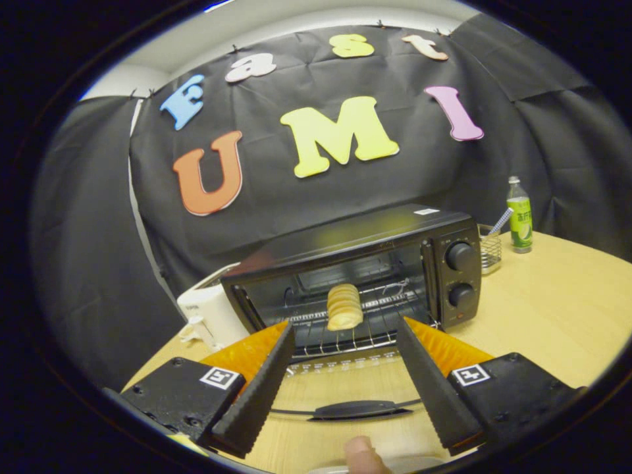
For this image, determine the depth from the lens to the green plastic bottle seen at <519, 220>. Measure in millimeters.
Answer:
~315 mm.
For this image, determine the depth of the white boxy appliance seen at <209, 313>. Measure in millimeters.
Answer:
~283 mm.
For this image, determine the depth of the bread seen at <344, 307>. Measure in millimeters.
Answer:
~250 mm.
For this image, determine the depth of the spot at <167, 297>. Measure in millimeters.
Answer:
~703 mm.
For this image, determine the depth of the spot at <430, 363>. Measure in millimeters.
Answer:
~74 mm.
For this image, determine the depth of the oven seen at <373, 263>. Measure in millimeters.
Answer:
~416 mm.
